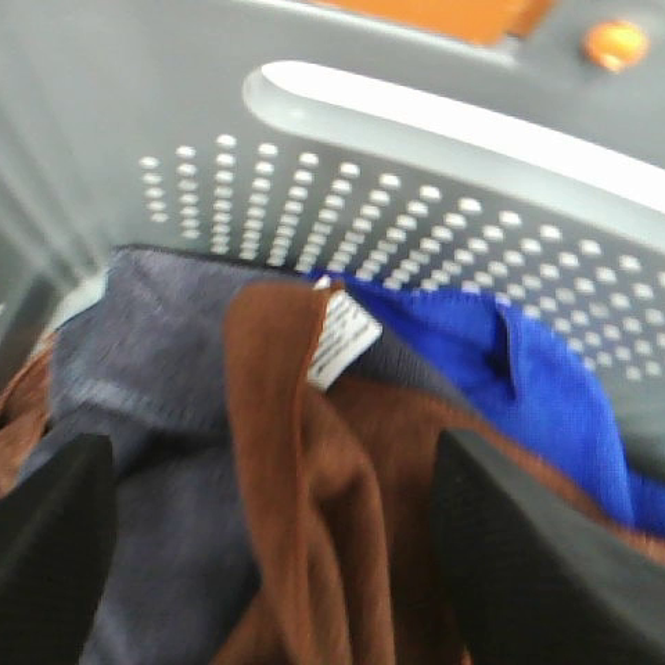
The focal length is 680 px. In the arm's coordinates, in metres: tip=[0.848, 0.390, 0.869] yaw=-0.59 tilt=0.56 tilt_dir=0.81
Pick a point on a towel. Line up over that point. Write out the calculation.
Towel: at (295, 473)
Going straight down, the gripper lands at: (244, 467)
Offset right in the image ≈ 0.011 m
Offset up in the image ≈ -0.001 m
Image right, in the arm's axes = (cos(yaw), sin(yaw)) = (cos(-0.59), sin(-0.59)) = (0.831, -0.556)
Image up, in the arm's axes = (-sin(yaw), cos(yaw)) = (0.556, 0.831)
Move = offset right · image right + offset up · image up = 0.011 · (0.831, -0.556) + (-0.001) · (0.556, 0.831) = (0.009, -0.007) m
Goal = tip + move = (0.848, 0.390) + (0.009, -0.007) = (0.857, 0.383) m
Distance to move = √(0.009² + (-0.007)²) = 0.011 m
Lined up to begin with (within 0.02 m)? 0.011 < 0.02, so yes
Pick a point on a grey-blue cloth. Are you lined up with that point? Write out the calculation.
Grey-blue cloth: at (157, 402)
Going straight down, the gripper lands at: (244, 467)
Offset right in the image ≈ -0.024 m
Offset up in the image ≈ 0.018 m
Image right, in the arm's axes = (cos(yaw), sin(yaw)) = (cos(-0.59), sin(-0.59)) = (0.831, -0.556)
Image up, in the arm's axes = (-sin(yaw), cos(yaw)) = (0.556, 0.831)
Move = offset right · image right + offset up · image up = -0.024 · (0.831, -0.556) + 0.018 · (0.556, 0.831) = (-0.010, 0.028) m
Goal = tip + move = (0.848, 0.390) + (-0.010, 0.028) = (0.838, 0.418) m
Distance to move = √((-0.010)² + 0.028²) = 0.030 m
Lined up (within 0.02 m)? 0.030 ≥ 0.02, so no
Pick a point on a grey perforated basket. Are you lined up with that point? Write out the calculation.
Grey perforated basket: at (413, 182)
Going straight down, the gripper lands at: (244, 467)
Offset right in the image ≈ 0.036 m
Offset up in the image ≈ 0.068 m
Image right, in the arm's axes = (cos(yaw), sin(yaw)) = (cos(-0.59), sin(-0.59)) = (0.831, -0.556)
Image up, in the arm's axes = (-sin(yaw), cos(yaw)) = (0.556, 0.831)
Move = offset right · image right + offset up · image up = 0.036 · (0.831, -0.556) + 0.068 · (0.556, 0.831) = (0.068, 0.036) m
Goal = tip + move = (0.848, 0.390) + (0.068, 0.036) = (0.916, 0.426) m
Distance to move = √(0.068² + 0.036²) = 0.077 m
Lined up (within 0.02 m)? 0.077 ≥ 0.02, so no
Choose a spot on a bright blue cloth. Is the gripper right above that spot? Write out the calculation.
Bright blue cloth: at (538, 366)
Going straight down, the gripper lands at: (244, 467)
Offset right in the image ≈ 0.098 m
Offset up in the image ≈ 0.032 m
Image right, in the arm's axes = (cos(yaw), sin(yaw)) = (cos(-0.59), sin(-0.59)) = (0.831, -0.556)
Image up, in the arm's axes = (-sin(yaw), cos(yaw)) = (0.556, 0.831)
Move = offset right · image right + offset up · image up = 0.098 · (0.831, -0.556) + 0.032 · (0.556, 0.831) = (0.099, -0.028) m
Goal = tip + move = (0.848, 0.390) + (0.099, -0.028) = (0.947, 0.362) m
Distance to move = √(0.099² + (-0.028)²) = 0.103 m
Lined up (within 0.02 m)? 0.103 ≥ 0.02, so no
